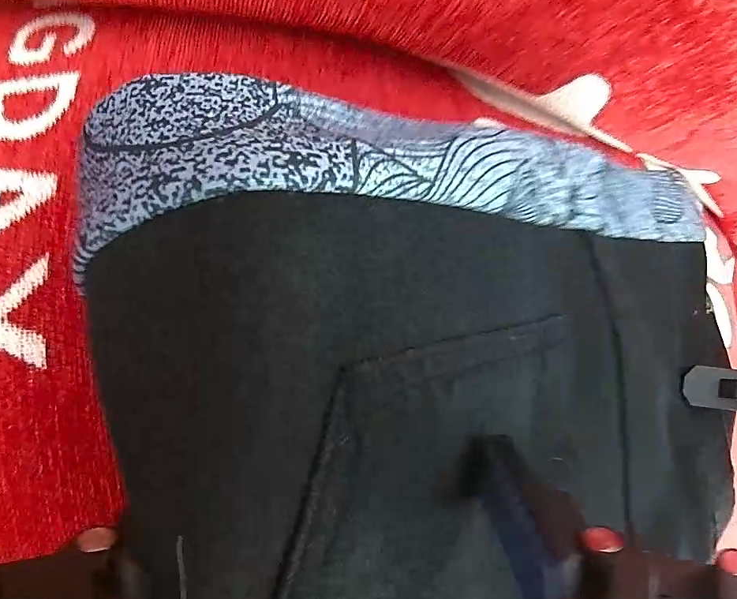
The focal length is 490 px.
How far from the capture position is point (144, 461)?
0.294ft

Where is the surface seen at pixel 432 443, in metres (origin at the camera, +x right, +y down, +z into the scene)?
(0.016, 0.035, 0.115)

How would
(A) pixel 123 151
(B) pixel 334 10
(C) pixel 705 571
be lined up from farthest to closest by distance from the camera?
(B) pixel 334 10
(A) pixel 123 151
(C) pixel 705 571

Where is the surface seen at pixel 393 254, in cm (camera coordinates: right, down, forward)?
(0.6, -1.1, 12.2)

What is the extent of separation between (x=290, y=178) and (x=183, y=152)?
2.7 centimetres

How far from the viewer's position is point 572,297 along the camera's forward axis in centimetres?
15.0

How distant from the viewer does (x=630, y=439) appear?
0.152 meters

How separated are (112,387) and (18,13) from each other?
14.8 centimetres

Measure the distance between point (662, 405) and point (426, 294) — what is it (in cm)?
11.7

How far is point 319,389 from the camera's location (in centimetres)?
10.5

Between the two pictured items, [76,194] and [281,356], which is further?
[76,194]

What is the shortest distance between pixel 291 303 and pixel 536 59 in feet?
0.517

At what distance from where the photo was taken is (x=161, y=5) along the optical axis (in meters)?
0.137

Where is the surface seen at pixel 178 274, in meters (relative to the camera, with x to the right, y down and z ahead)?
(-0.040, -0.006, 0.099)

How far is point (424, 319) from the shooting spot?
122 millimetres

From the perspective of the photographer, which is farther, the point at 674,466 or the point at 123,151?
the point at 674,466

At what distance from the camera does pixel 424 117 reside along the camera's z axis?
0.664ft

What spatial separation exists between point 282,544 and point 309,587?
11mm

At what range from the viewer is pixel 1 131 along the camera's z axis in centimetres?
11.7

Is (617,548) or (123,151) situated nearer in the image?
(617,548)

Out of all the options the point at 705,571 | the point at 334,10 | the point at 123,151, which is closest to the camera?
the point at 705,571

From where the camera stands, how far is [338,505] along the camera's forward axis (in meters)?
0.099

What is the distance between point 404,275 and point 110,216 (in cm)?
7.4
